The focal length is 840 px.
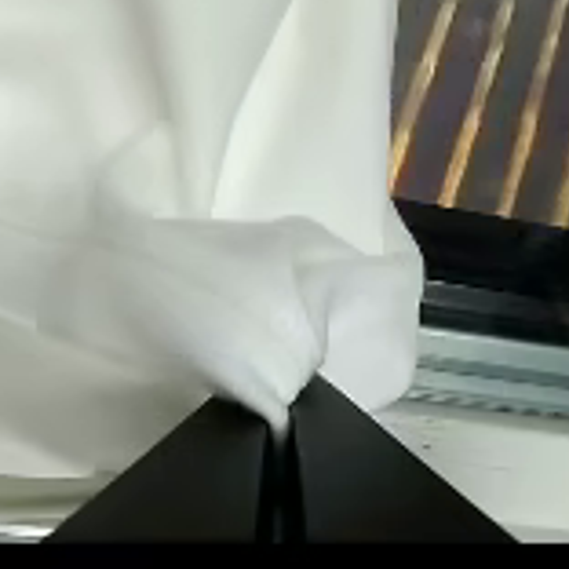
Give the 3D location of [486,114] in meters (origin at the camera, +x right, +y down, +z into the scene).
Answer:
(0.084, -0.070, 0.347)

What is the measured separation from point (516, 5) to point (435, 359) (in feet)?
0.541

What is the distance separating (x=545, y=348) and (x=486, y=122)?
12.4 cm

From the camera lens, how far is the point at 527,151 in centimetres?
35.6

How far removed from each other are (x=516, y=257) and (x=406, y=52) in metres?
0.109

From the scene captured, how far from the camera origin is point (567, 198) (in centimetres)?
36.7

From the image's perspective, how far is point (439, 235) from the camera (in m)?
0.372

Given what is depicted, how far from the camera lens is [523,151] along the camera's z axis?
356mm

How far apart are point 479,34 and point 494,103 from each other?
0.096 ft

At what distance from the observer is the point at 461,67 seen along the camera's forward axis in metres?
0.338

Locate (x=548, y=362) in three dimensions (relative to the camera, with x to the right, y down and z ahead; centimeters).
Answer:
(13.0, 3.9, 41.3)

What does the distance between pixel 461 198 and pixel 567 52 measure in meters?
0.072

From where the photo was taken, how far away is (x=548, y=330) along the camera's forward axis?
40.4 centimetres

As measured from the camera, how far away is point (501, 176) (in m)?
0.360

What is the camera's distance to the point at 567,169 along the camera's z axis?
0.361m

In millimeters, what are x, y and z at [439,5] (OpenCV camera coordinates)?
(61, -109, 328)

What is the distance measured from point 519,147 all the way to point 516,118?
1.3cm

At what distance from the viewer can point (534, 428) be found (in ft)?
1.406
